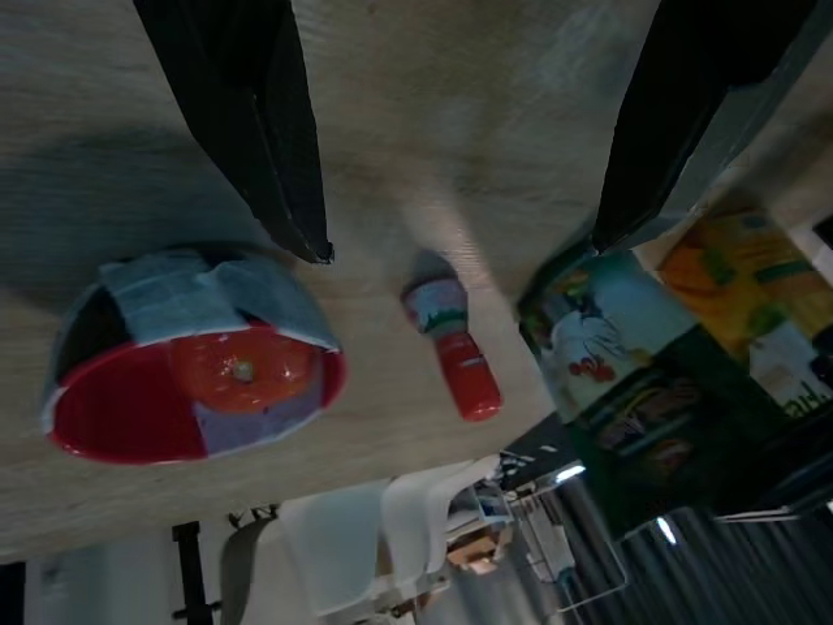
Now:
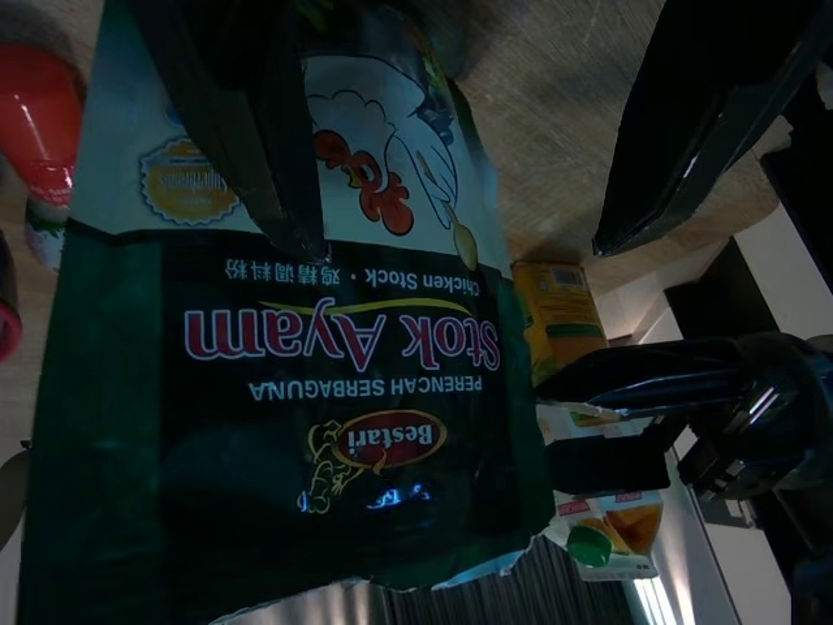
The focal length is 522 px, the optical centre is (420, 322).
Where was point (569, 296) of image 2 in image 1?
[761, 239]
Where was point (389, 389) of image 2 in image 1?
moved
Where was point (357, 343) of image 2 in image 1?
moved
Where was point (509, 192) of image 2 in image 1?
hidden
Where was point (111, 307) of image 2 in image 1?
moved
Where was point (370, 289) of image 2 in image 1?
moved
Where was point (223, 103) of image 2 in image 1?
on the gripper
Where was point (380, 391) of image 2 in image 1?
moved
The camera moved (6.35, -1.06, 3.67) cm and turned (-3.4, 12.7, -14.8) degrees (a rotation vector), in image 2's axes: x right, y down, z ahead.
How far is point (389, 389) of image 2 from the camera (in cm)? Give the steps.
Same point in image 1: it moved, so can't triangulate
Depth by eye ~ 13.8 cm
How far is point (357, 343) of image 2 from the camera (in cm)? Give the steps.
Same point in image 1: it moved, so can't triangulate
Depth by eye ~ 13.7 cm
